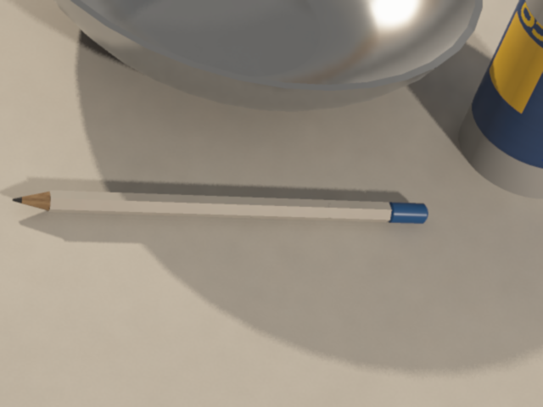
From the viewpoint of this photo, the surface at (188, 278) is 455 millimeters away.
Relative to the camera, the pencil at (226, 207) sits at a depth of 474 millimeters.
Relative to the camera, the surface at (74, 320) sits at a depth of 430 millimeters.
